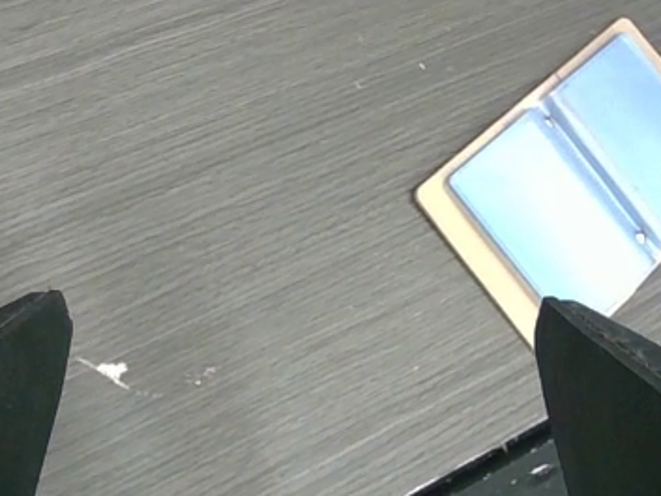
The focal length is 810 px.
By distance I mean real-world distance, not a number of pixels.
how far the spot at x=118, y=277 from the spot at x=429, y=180 14.4 cm.
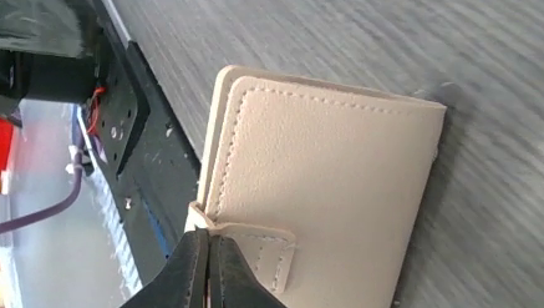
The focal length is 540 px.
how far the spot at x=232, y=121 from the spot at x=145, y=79 25.2 cm.
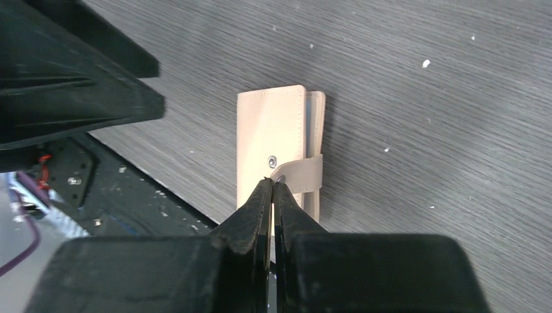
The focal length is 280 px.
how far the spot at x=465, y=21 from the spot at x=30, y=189 48.3 cm.
